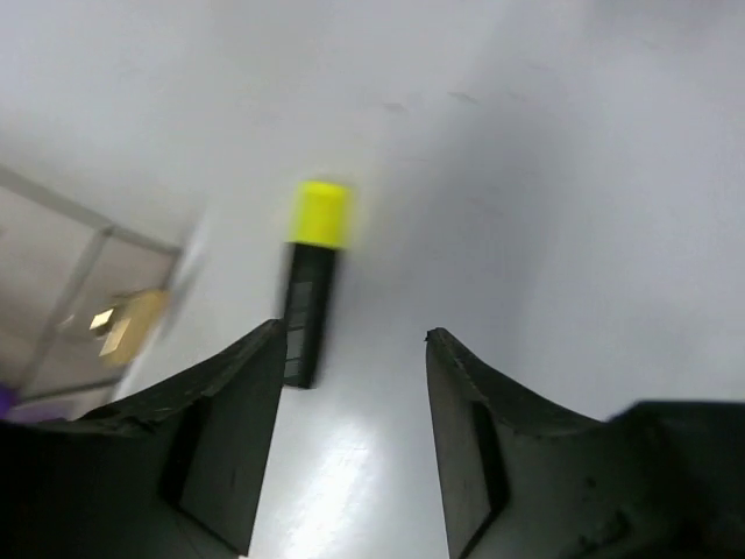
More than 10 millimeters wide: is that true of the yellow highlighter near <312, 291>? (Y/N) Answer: Y
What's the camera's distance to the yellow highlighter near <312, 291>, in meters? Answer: roughly 0.230 meters
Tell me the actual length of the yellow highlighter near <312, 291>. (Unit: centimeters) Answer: roughly 10.5 centimeters
